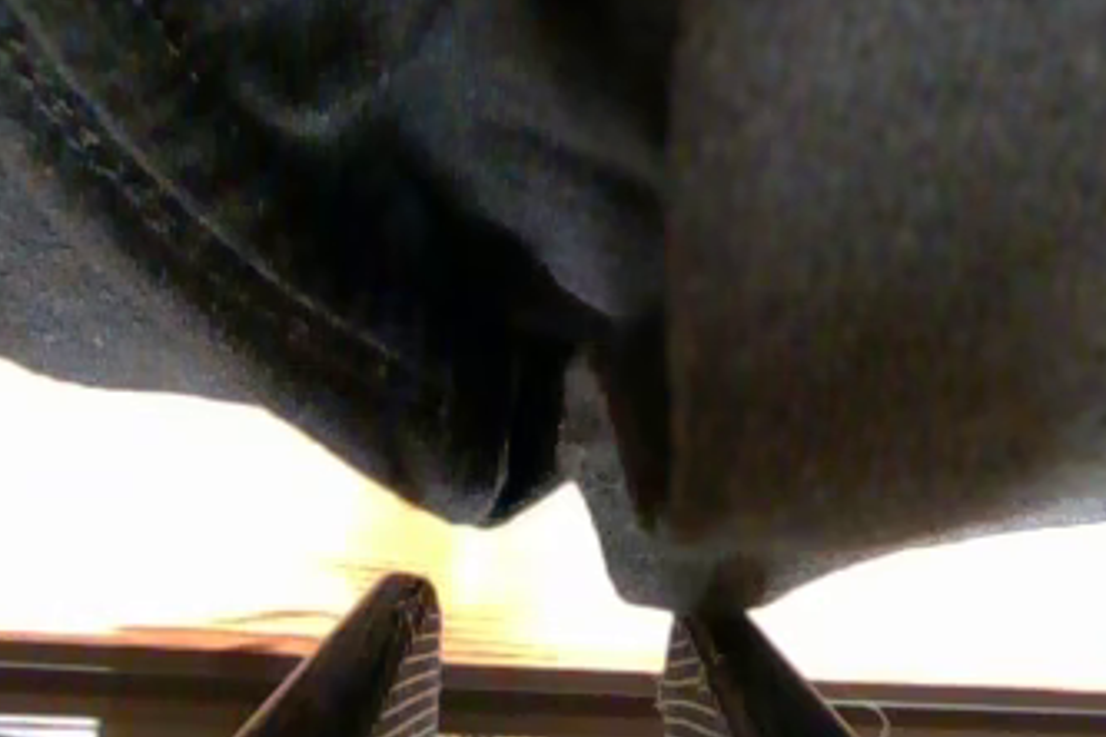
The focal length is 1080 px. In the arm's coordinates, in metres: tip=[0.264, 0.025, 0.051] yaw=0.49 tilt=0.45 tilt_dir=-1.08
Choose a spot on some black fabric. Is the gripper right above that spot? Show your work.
Black fabric: at (871, 74)
Where the gripper would land: (557, 128)
Error right in the picture ≈ 0.023 m
Error up in the picture ≈ 0.040 m
Picture right, in the arm's axes = (cos(yaw), sin(yaw)) = (cos(0.49), sin(0.49)) = (0.882, 0.471)
Picture up, in the arm's axes = (-sin(yaw), cos(yaw)) = (-0.471, 0.882)
Move = error right * picture right + error up * picture up = 0.023 * (0.882, 0.471) + 0.040 * (-0.471, 0.882) = (0.001, 0.046) m
Goal = tip + move = (0.264, 0.025) + (0.001, 0.046) = (0.265, 0.071) m
Length of the move = sqrt(0.001^2 + 0.046^2) = 0.046 m
Lined up (within 0.02 m)? 0.046 >= 0.02, so no
